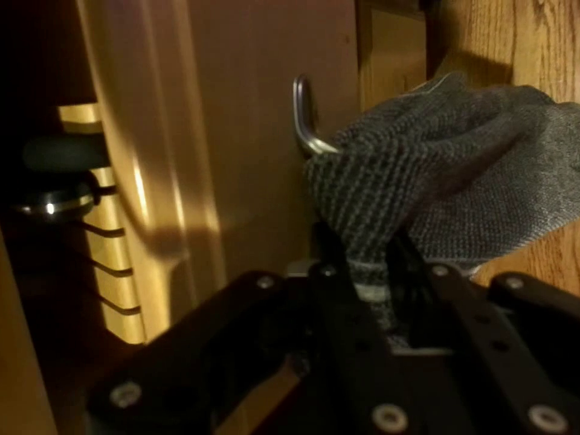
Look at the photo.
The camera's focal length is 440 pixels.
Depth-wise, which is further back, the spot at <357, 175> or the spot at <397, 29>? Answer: From the camera's viewpoint, the farther of the spot at <357, 175> and the spot at <397, 29> is the spot at <397, 29>.
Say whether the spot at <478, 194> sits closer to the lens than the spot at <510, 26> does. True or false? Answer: True
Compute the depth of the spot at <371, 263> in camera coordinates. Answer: The spot at <371, 263> sits 15.8 centimetres from the camera.
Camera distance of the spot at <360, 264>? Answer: The distance from the camera to the spot at <360, 264> is 16.0 centimetres.
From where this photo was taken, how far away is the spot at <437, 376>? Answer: The camera's distance to the spot at <437, 376> comes out to 9.0 centimetres.
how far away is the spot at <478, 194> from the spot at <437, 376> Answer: Measured point to point, the spot at <437, 376> and the spot at <478, 194> are 10.4 centimetres apart.
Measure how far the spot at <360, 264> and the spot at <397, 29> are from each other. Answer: The actual distance between the spot at <360, 264> and the spot at <397, 29> is close to 54.9 centimetres.
